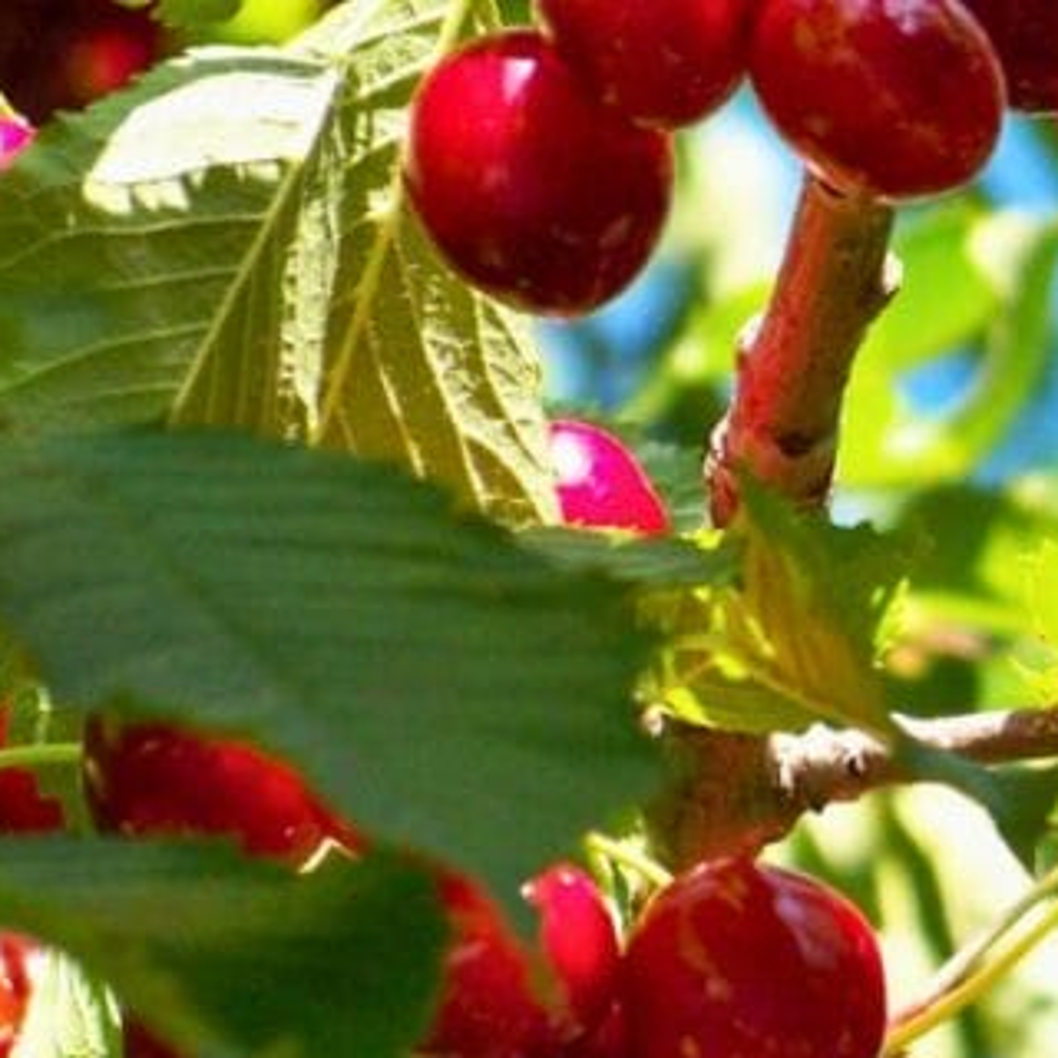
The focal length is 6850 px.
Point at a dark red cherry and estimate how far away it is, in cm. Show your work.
Location: (533, 176)
Edge pixels: (434, 64), (626, 282)
Size in pixels = √((626 - 434)² + (282 - 64)²) = 290 px
Real size ≈ 2.2 cm
Distance = focal length × real size / size in pixels = 6850 × 2.2 / 290 = 52.0 cm
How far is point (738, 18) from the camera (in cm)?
51.8
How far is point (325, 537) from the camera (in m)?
0.442
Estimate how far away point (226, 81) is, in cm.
54.9
